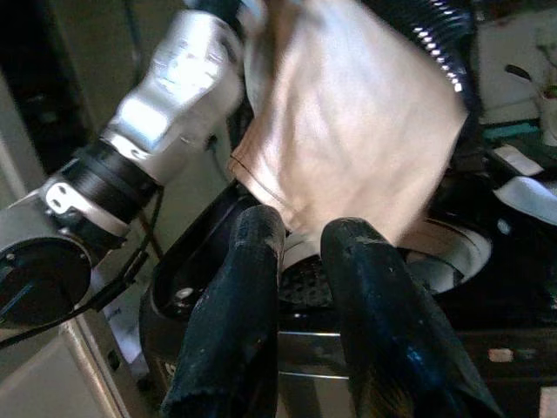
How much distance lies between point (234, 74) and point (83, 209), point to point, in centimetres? 13.7 centimetres
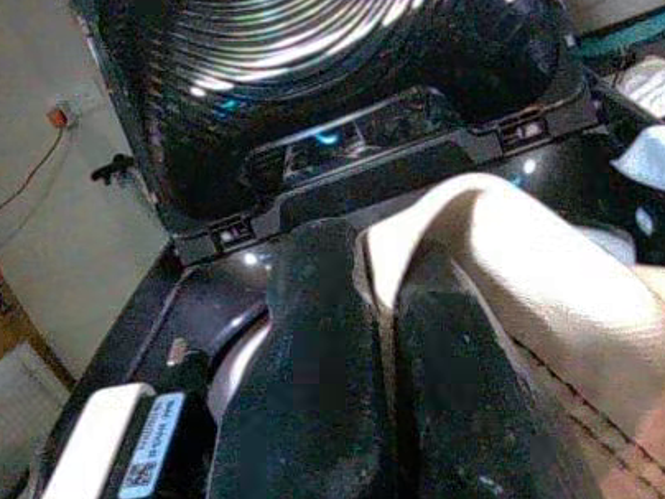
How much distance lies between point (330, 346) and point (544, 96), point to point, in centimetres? 59.7 centimetres
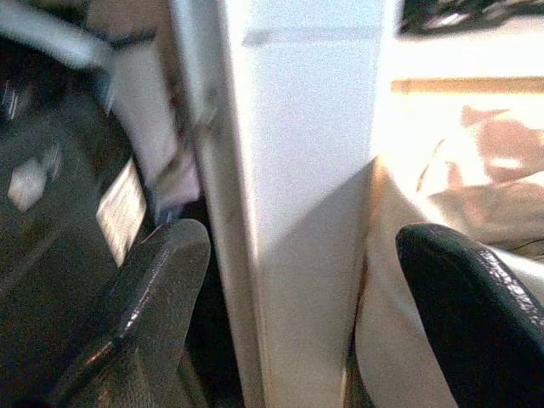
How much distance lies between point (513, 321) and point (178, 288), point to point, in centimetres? 6.7 centimetres
